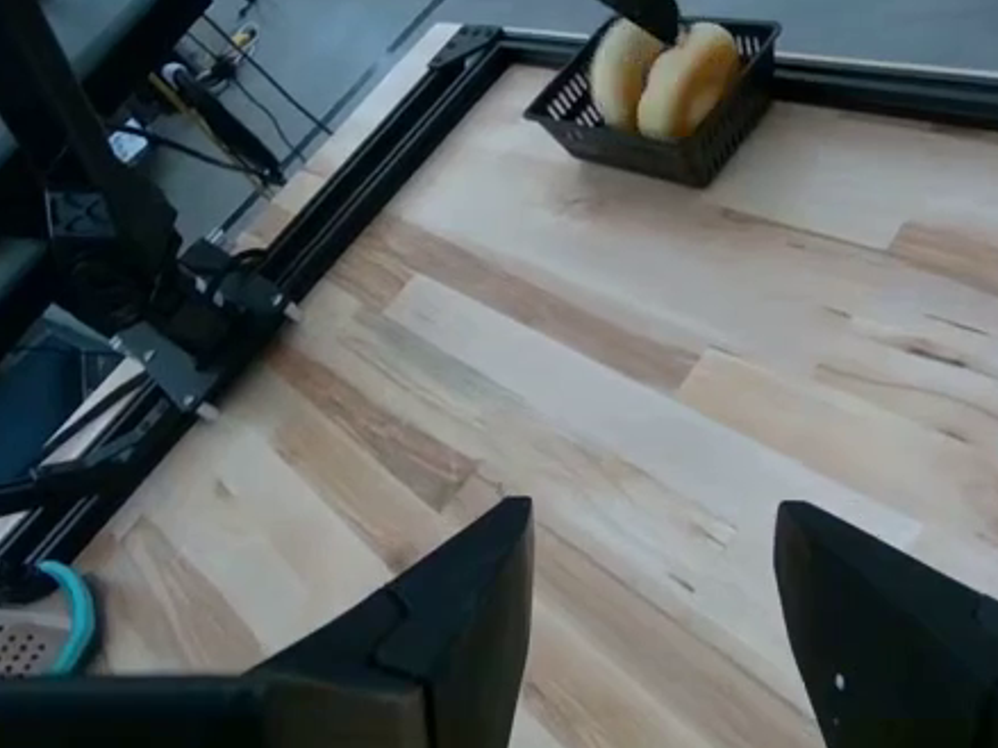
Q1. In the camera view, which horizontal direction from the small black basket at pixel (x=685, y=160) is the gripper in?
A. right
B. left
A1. B

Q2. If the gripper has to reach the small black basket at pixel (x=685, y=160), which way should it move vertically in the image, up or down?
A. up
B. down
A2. A

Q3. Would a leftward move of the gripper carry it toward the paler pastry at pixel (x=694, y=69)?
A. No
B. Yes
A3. A

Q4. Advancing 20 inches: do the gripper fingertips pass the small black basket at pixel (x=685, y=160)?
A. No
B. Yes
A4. B

